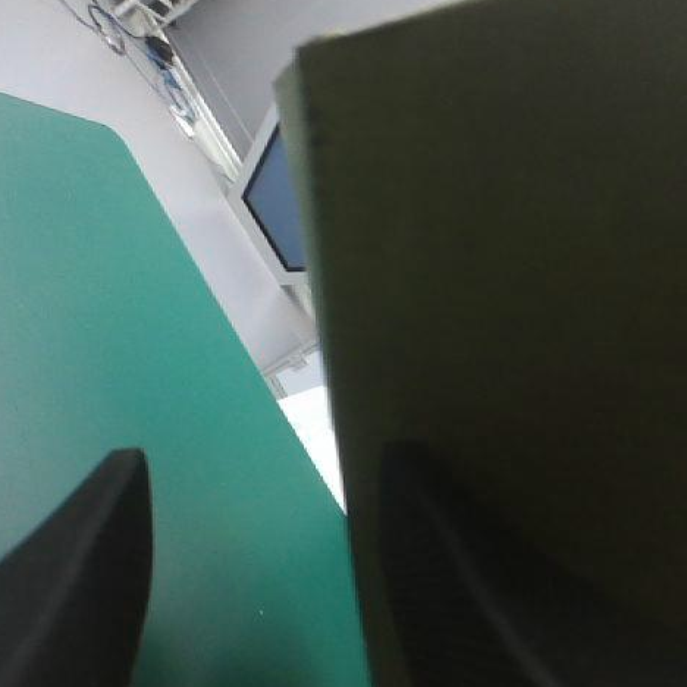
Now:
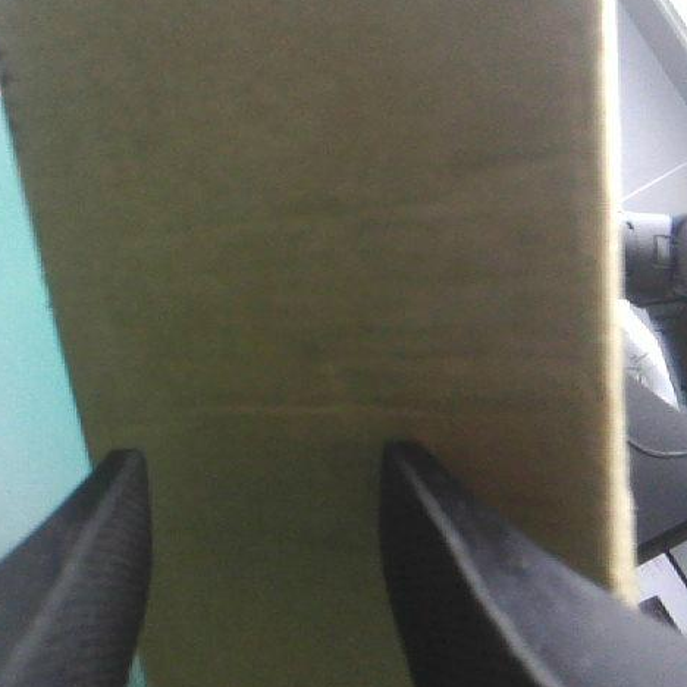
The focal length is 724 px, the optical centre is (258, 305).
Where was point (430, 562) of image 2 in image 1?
on the gripper
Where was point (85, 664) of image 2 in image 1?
on the gripper
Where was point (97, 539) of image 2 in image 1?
on the gripper
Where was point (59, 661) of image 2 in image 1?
on the gripper
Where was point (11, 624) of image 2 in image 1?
on the gripper
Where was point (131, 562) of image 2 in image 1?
on the gripper
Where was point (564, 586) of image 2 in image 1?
on the gripper
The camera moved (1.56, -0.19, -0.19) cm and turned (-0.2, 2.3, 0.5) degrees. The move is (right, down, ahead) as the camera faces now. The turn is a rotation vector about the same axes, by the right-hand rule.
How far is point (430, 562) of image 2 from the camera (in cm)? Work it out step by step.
In image 1: it moves with the camera, so can't triangulate
Depth ≈ 9.1 cm
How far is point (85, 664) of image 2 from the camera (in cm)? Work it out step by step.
In image 1: it moves with the camera, so can't triangulate
Depth ≈ 8.3 cm
